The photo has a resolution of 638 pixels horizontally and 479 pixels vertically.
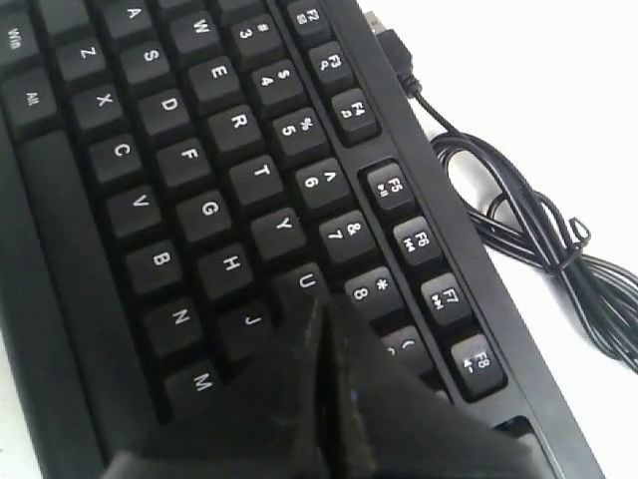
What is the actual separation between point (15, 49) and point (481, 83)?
0.166 m

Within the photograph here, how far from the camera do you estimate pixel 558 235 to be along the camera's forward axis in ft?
0.550

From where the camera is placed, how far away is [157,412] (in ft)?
0.447

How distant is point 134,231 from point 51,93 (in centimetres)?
5.5

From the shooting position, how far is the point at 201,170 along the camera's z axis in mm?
153

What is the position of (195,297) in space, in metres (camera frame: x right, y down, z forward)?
(-0.036, 0.023, 0.145)

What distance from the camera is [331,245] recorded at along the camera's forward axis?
0.483 feet

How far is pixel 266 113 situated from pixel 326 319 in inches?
3.30

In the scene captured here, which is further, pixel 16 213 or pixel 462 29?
pixel 462 29

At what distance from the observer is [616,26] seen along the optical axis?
0.201 metres

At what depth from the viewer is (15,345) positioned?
146 millimetres

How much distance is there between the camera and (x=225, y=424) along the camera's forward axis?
0.062 meters

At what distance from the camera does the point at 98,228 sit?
15.0 centimetres

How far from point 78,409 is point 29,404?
16 mm

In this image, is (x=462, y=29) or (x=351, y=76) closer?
(x=351, y=76)

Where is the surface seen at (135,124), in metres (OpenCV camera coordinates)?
(-0.059, -0.031, 0.159)

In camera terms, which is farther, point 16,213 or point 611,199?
point 611,199

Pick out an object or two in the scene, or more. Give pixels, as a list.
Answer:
- thin black cable (527, 226)
